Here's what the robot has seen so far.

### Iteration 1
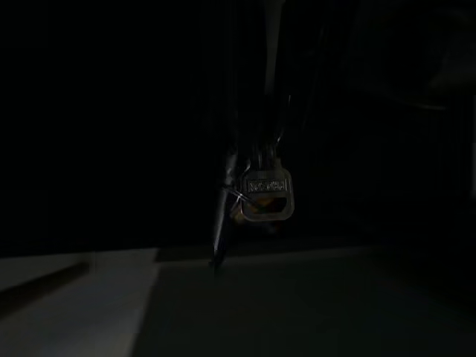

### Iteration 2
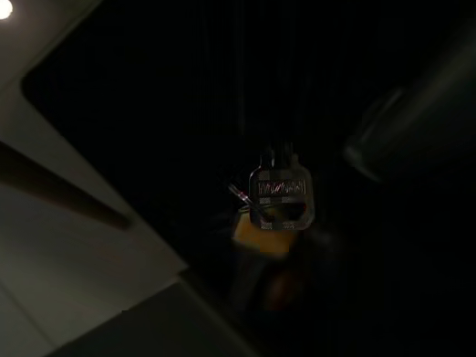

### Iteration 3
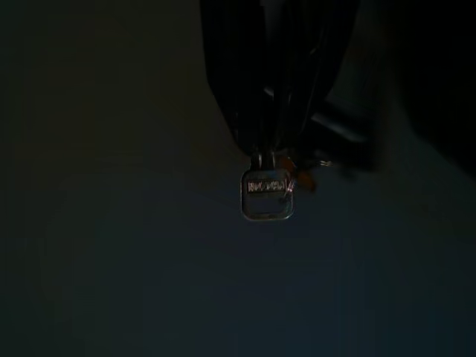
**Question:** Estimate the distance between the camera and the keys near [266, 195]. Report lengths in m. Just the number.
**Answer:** 0.102

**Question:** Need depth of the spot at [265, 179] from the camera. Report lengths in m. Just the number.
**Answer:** 0.099

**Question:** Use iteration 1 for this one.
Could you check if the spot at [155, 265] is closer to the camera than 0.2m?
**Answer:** No.

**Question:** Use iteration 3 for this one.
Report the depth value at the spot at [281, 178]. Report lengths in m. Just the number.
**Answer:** 0.098

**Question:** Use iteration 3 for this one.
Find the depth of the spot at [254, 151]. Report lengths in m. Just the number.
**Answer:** 0.091

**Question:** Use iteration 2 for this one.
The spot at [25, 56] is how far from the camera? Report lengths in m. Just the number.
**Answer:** 0.870

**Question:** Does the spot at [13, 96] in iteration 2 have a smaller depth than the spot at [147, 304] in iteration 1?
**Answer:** No.

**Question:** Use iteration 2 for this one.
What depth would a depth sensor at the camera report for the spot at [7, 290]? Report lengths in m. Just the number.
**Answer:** 0.813

